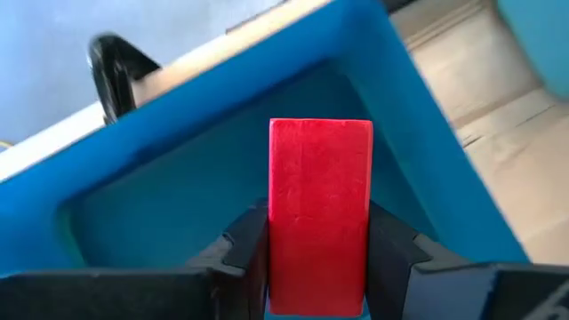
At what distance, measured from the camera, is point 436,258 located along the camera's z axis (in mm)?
64

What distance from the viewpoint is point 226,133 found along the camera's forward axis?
0.207m

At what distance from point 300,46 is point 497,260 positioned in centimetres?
16.0

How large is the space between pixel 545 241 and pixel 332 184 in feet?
0.651

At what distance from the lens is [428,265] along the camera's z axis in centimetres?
6.1

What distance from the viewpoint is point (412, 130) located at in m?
0.171

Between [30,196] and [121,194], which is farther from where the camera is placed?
[121,194]

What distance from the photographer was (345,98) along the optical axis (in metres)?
0.204

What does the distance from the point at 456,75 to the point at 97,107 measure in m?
0.264

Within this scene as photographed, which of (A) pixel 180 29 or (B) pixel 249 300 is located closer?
(B) pixel 249 300

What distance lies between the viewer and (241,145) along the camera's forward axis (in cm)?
20.6

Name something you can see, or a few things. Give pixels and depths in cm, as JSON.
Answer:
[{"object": "red block", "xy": [320, 213], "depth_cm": 8.4}]

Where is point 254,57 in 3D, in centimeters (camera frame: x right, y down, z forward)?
(-1.7, -5.6, 15.2)

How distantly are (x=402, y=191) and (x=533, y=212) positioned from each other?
89mm

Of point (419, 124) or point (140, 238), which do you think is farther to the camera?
point (140, 238)

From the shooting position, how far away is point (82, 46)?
1.111 meters

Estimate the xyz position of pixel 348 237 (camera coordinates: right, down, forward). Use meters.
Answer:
(0.018, 0.022, 0.084)

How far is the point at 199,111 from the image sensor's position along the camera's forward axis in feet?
0.591
